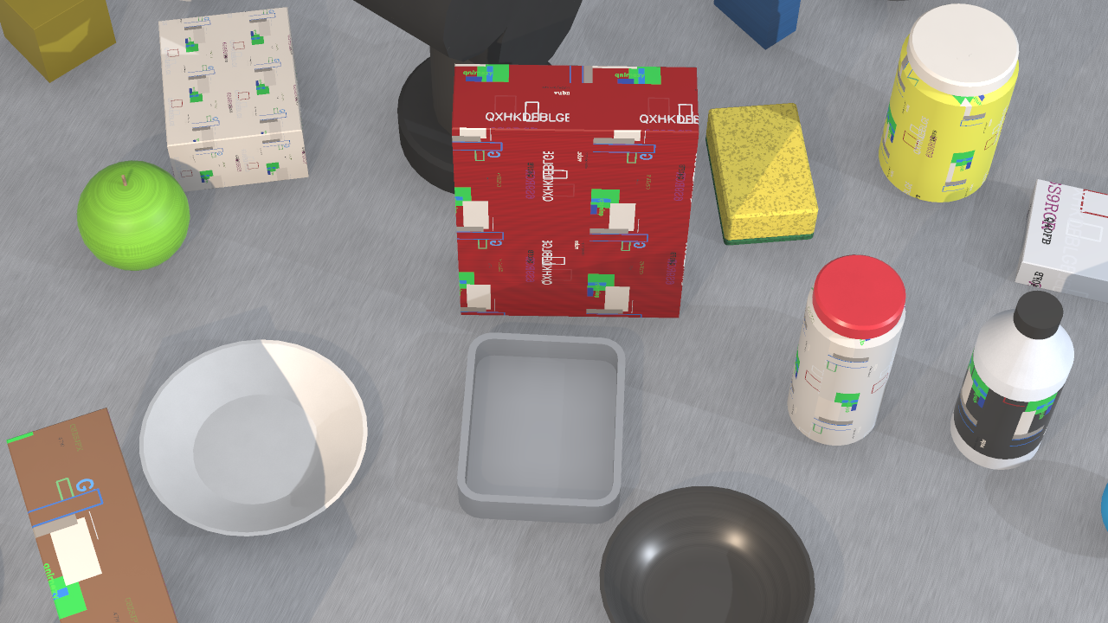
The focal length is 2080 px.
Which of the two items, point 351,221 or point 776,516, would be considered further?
point 351,221

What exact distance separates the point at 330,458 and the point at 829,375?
1.153 feet

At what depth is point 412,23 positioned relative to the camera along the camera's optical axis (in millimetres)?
1365

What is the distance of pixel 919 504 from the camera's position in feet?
4.747

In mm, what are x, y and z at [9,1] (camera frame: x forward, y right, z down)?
(1611, -422, -241)

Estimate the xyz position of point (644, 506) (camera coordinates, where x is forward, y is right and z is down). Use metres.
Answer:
(1.404, 0.061, 0.132)

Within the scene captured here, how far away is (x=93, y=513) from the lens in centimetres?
121.0

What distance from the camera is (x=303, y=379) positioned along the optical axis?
148.3 cm

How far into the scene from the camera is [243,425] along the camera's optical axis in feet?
4.829

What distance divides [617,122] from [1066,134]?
17.97 inches

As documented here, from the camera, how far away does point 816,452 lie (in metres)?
1.469

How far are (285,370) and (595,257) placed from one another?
9.31 inches

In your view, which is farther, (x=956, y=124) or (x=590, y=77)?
(x=956, y=124)

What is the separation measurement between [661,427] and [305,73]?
42.6 centimetres

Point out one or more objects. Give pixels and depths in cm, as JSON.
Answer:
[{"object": "tray", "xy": [542, 428], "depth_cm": 147.4}, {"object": "plate", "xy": [253, 438], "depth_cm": 146.6}]

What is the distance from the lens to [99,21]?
164.2 cm

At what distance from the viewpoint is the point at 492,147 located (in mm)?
1364
